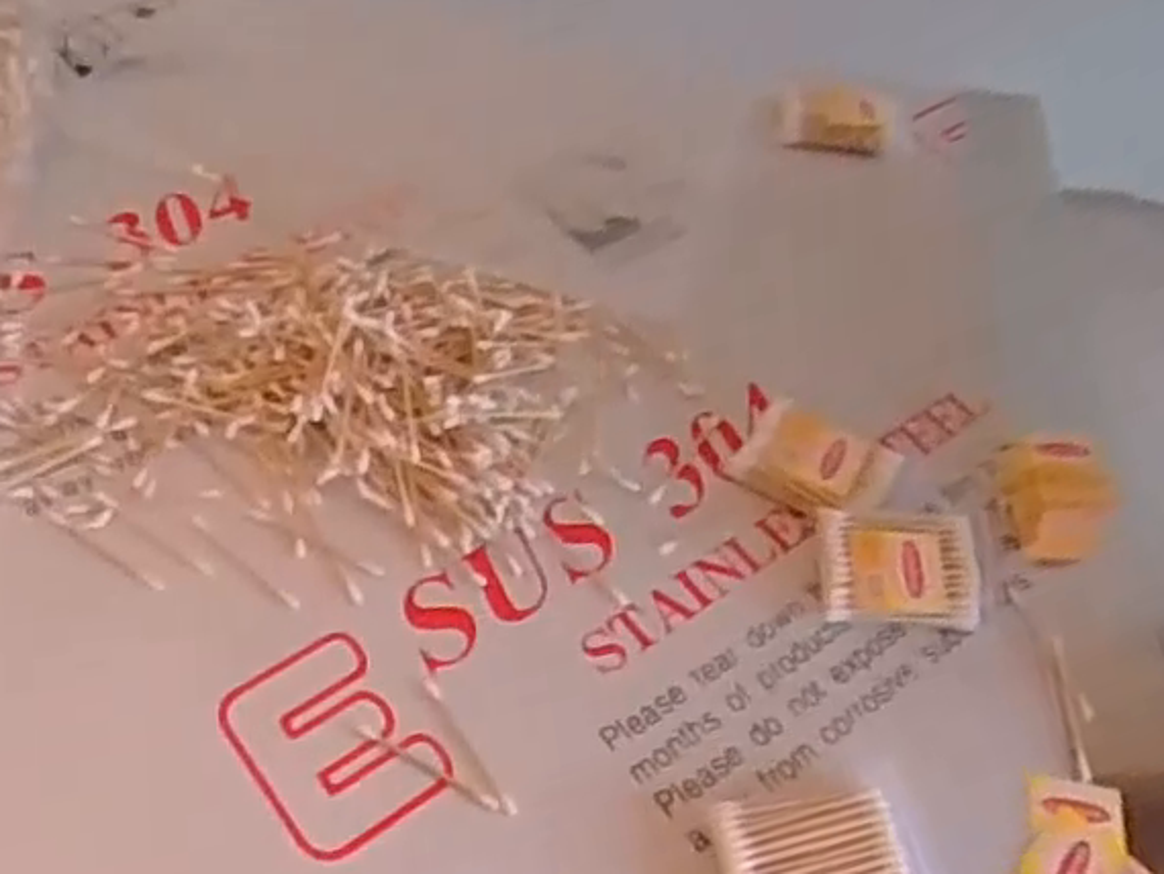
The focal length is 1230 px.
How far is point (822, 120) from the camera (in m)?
0.82
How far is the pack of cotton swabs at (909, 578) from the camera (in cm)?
59.4
